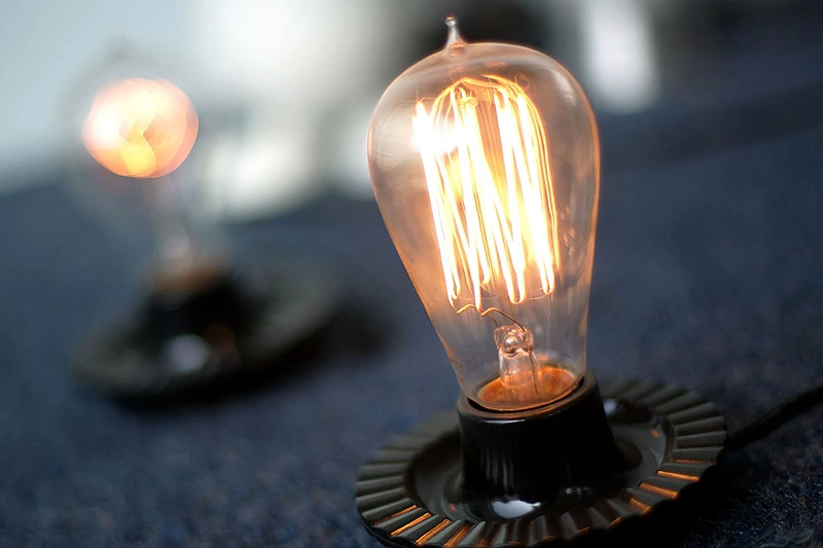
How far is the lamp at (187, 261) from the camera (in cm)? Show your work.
Edge pixels: (146, 57), (146, 400)
Real size ≈ 14.4 cm
Apparent size = 400 - 57 = 343 px
Focal length ≈ 2030 px
Depth = focal length × real size / apparent size = 2030 × 14.4 / 343 = 85.2 cm
